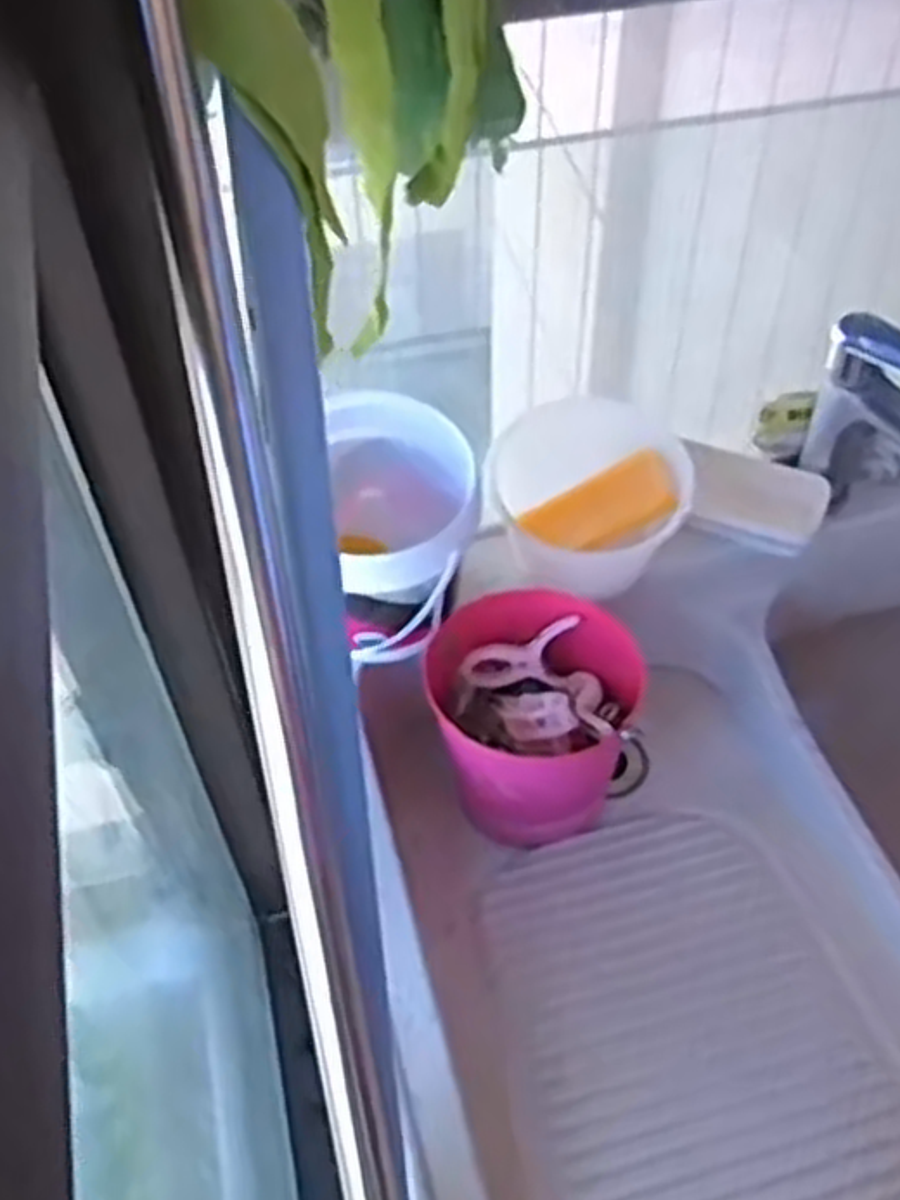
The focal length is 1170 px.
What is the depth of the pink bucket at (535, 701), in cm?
87.7
